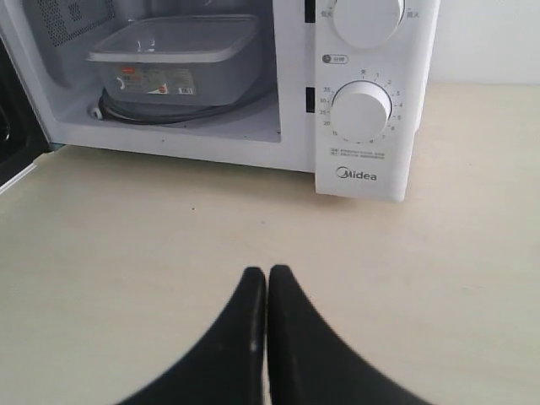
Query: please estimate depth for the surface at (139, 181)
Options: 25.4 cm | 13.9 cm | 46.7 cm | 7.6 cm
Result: 46.7 cm
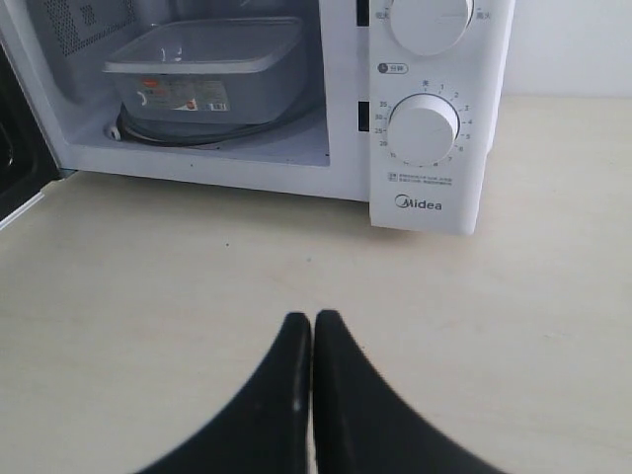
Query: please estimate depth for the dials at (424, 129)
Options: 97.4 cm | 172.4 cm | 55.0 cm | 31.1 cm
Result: 31.1 cm
